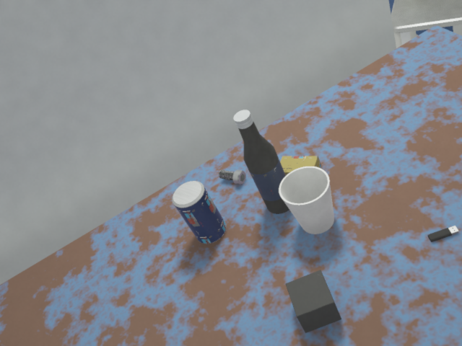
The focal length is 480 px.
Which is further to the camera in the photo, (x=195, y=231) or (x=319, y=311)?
(x=195, y=231)

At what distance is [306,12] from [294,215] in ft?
2.14

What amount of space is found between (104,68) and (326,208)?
0.64 meters

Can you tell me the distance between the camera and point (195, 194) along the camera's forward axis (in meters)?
0.90

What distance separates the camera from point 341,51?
138.3 cm

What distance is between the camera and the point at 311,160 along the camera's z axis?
38.72 inches

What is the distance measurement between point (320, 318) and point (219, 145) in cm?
73.8

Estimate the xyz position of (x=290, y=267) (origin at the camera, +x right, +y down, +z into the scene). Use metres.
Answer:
(0.105, 0.167, 0.857)

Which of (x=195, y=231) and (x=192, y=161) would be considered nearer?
(x=195, y=231)

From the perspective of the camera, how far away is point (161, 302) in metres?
0.91

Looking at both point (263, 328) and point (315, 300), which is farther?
point (263, 328)

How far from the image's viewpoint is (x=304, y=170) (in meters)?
0.88

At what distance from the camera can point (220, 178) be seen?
42.34 inches

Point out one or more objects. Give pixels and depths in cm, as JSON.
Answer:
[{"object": "cup", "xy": [306, 191], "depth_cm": 90.3}, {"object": "bolt", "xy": [233, 176], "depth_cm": 103.9}]

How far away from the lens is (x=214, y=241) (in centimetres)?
95.8

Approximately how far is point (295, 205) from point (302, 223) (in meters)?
0.06

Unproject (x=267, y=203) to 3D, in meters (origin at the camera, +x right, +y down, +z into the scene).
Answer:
(0.071, 0.060, 0.945)

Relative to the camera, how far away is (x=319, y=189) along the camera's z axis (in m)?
0.89
